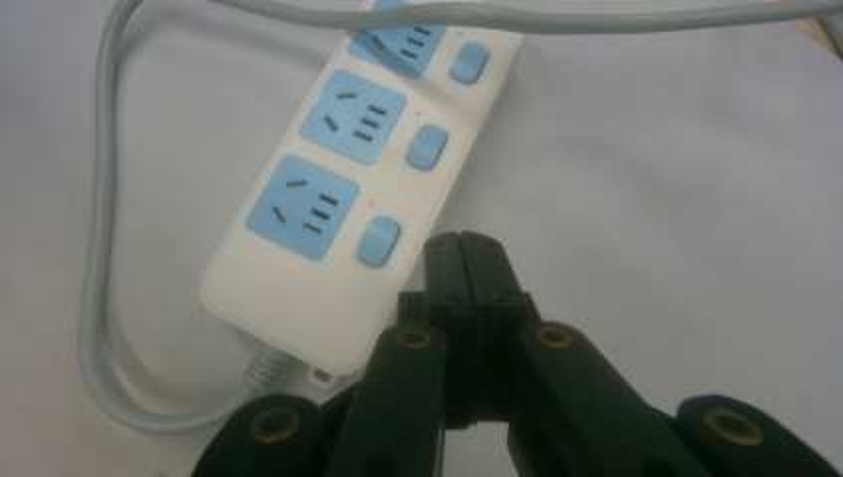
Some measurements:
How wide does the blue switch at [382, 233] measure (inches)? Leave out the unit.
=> 0.5
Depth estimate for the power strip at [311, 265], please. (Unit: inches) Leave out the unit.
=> 6.3
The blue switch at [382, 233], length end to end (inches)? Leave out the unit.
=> 0.7
